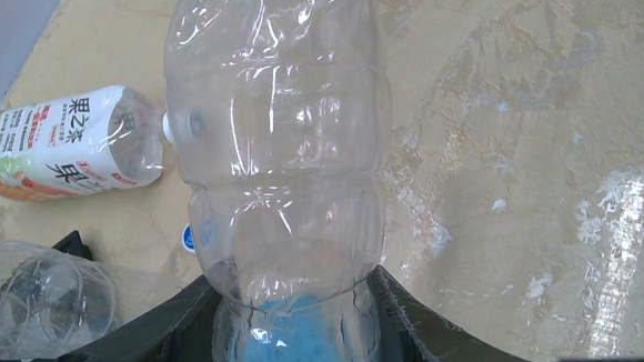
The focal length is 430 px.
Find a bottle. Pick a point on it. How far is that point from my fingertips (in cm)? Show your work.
Where the fingertips would meet: at (300, 271), depth ~ 14.8 cm
Bottle: at (87, 143), depth ~ 34.9 cm
Ahead = object depth - fingertip depth = 34.9 - 14.8 = 20.1 cm
Right of the fingertips ~ -18.5 cm
Down from the fingertips ~ -7.0 cm
Distance = sqrt(ahead**2 + right**2 + down**2) = sqrt(20.1**2 + (-18.5)**2 + (-7.0)**2) = 28.2 cm
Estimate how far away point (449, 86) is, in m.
0.341
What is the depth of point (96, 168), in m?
0.356
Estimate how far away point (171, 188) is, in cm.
39.9
